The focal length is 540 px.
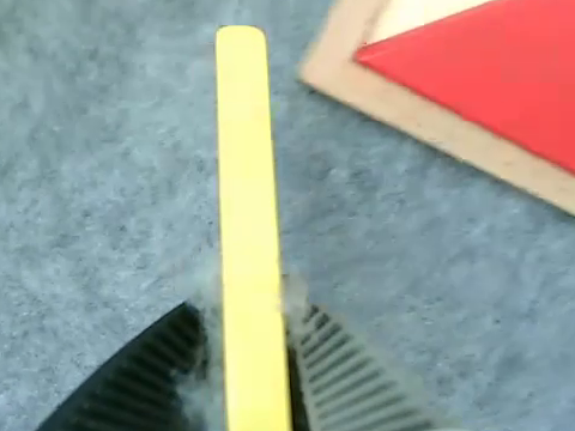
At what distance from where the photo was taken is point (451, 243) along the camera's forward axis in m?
0.159

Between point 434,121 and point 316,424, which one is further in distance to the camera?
point 434,121

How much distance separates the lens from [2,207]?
151mm

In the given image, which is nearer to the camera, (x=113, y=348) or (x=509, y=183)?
(x=509, y=183)

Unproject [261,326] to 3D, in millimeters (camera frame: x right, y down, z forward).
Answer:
(-5, 20, 96)

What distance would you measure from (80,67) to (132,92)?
14mm

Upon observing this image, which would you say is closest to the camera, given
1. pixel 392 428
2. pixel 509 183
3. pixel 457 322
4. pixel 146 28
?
pixel 392 428

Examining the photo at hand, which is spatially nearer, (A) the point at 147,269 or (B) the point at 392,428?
(B) the point at 392,428

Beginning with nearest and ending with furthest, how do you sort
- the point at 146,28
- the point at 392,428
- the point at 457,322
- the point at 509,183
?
the point at 392,428 → the point at 146,28 → the point at 509,183 → the point at 457,322

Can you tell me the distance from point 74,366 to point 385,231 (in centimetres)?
11.3

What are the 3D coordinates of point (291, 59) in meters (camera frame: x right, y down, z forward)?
(0.001, -0.039, 0.136)

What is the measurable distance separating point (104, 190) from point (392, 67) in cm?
8.3

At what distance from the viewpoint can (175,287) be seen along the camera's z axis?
0.165 m

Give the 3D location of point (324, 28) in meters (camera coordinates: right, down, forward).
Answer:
(0.009, -0.046, 0.133)

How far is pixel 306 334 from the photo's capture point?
10.9cm

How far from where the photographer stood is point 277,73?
0.138m

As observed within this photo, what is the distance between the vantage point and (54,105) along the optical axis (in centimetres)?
13.8

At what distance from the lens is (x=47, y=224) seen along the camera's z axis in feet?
0.504

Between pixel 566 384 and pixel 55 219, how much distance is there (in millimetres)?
176

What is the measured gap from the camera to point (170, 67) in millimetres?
135

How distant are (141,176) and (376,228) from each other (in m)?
0.068

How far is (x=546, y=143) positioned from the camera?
13.4 cm
